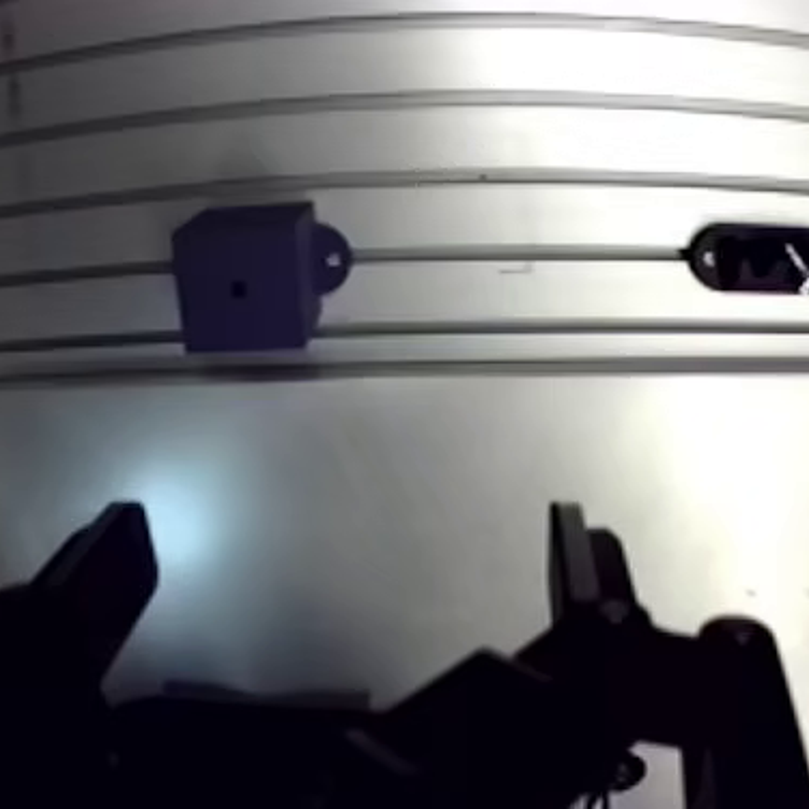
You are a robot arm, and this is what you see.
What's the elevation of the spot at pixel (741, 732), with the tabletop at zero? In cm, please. 44.5 centimetres
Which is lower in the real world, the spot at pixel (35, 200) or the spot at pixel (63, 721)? The spot at pixel (35, 200)
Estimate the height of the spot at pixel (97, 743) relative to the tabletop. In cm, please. 44.9 centimetres
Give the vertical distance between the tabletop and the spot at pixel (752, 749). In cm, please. 44.8 centimetres
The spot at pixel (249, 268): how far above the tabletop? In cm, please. 6.6 centimetres
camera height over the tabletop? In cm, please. 51.9 centimetres
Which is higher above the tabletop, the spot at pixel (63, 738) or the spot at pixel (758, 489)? The spot at pixel (63, 738)
